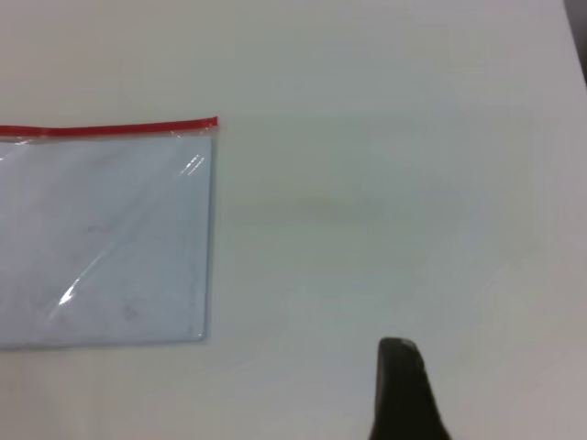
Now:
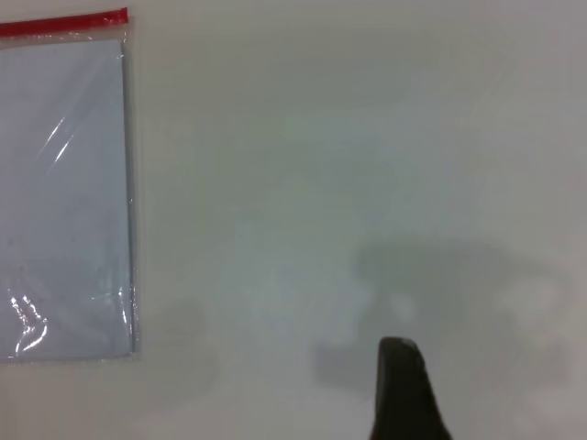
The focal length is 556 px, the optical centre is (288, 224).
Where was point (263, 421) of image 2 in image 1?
[301, 390]
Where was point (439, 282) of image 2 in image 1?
[431, 292]
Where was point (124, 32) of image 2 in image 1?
[213, 132]
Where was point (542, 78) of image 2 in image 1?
[495, 159]
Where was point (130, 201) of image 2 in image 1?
[210, 234]
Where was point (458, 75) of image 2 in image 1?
[437, 157]
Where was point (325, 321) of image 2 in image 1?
[347, 317]
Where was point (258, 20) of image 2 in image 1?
[302, 123]
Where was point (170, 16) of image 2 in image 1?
[244, 120]
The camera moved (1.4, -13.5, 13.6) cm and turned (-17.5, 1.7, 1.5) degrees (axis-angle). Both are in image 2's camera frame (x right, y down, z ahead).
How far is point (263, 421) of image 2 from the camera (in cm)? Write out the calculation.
In image 1: (301, 390)
Lens distortion: small
Without the rotation = (301, 390) rotated by (17.5, -1.7, -1.5) degrees = (286, 215)
Shift in y = 215 - 421 = -206 px
Pixels from centre = 215 - 224 = -9 px
Depth = (focal length × move down - pixels from centre × move ahead) / shift = (556 × (-13.5) - (-9) × 13.6) / (-206) = (-7506 - (-122.4)) / (-206) = -7383.6 / (-206) = 35.8 cm
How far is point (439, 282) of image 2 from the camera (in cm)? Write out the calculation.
In image 1: (431, 292)
Lens distortion: small
Without the rotation = (431, 292) rotated by (17.5, -1.7, -1.5) degrees = (414, 117)
Shift in y = 117 - 282 = -165 px
Pixels from centre = 117 - 224 = -107 px
Depth = (focal length × move down - pixels from centre × move ahead) / shift = (556 × (-13.5) - (-107) × 13.6) / (-165) = (-7506 - (-1455.2)) / (-165) = -6050.8 / (-165) = 36.7 cm
